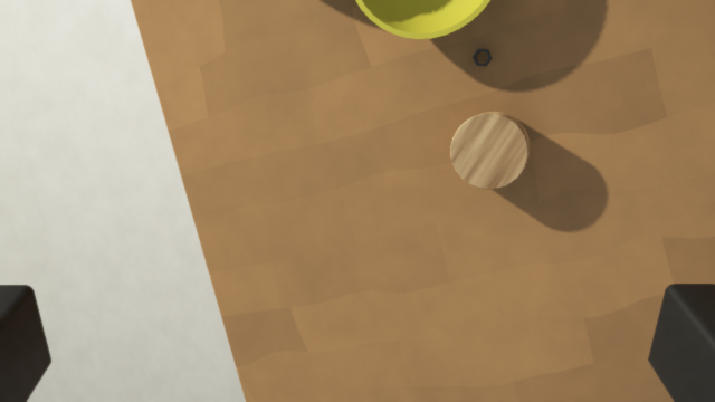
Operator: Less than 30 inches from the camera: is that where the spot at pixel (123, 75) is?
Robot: No.
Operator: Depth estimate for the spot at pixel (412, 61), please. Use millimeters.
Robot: Around 395 millimeters.
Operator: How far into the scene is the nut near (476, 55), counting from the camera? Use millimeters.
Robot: It's about 378 millimeters away.
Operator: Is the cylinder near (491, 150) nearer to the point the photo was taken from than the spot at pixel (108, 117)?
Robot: Yes.
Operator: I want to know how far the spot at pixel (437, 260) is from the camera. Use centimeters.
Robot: Looks like 41.2 centimeters.
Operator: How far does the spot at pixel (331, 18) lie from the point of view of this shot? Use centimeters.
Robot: Roughly 40.6 centimeters from the viewpoint.
